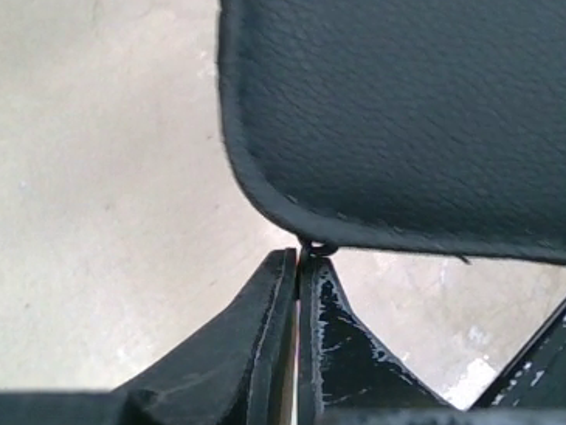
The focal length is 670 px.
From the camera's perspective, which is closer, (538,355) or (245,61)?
(245,61)

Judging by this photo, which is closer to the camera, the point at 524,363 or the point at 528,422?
the point at 528,422

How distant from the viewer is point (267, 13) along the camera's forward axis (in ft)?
0.383

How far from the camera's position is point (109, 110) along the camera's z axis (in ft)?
1.231

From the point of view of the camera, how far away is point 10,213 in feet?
1.134

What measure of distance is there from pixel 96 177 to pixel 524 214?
0.282 metres

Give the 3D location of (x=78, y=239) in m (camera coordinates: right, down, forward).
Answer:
(-0.103, 0.013, 0.348)

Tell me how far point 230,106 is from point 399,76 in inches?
1.21

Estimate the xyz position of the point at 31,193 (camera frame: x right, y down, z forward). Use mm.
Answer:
(-128, -11, 351)

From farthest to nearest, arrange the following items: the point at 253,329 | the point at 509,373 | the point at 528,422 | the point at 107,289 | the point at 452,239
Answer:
the point at 509,373, the point at 107,289, the point at 452,239, the point at 253,329, the point at 528,422

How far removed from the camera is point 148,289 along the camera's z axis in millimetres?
347

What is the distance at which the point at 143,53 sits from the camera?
1.282ft

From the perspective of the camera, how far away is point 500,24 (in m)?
0.114

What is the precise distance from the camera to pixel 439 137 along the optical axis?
11.7 cm

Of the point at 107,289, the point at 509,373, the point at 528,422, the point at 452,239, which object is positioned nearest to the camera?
the point at 528,422

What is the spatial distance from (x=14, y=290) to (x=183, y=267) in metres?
0.080

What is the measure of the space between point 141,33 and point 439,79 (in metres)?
0.313

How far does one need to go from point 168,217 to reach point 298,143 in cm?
25.2

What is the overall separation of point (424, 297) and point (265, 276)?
264 mm

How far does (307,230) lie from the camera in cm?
12.1

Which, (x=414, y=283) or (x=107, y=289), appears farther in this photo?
(x=414, y=283)

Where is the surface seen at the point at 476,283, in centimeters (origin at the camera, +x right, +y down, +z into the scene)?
(11.3, 4.1, 38.4)

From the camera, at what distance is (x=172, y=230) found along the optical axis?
1.179 ft
